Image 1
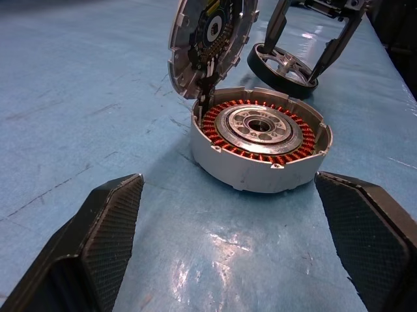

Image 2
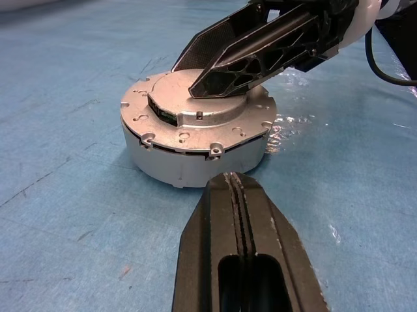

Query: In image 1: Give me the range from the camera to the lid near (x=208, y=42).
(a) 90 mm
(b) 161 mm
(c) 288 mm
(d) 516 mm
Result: b
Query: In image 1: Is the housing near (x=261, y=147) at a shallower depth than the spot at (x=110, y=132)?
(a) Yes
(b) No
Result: a
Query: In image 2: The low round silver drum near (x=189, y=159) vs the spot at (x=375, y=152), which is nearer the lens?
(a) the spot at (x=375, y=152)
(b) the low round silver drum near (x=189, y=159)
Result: b
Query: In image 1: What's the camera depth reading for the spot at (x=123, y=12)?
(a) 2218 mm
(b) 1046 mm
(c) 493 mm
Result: c
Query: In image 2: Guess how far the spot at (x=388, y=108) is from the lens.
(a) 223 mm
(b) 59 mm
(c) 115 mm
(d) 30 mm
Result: a
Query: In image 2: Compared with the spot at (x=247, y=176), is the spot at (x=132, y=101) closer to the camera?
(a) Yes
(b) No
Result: b
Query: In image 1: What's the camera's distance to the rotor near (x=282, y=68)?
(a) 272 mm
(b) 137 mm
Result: a
